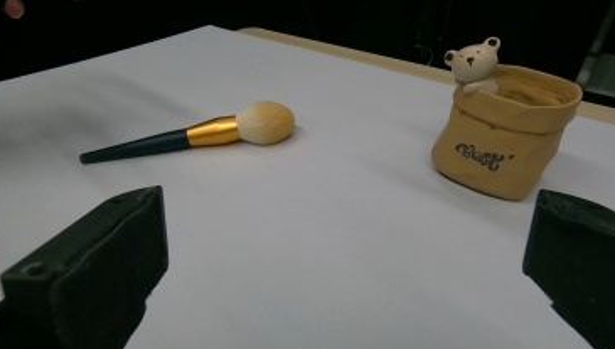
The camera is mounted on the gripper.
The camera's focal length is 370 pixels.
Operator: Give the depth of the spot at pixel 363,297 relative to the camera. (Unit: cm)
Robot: 20.5 cm
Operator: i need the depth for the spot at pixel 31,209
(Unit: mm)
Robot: 276 mm
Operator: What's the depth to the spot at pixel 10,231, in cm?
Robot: 25.8 cm
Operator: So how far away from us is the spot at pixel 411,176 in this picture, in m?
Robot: 0.293 m
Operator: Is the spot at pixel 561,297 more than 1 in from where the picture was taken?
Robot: yes
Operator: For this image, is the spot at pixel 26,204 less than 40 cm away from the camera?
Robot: yes
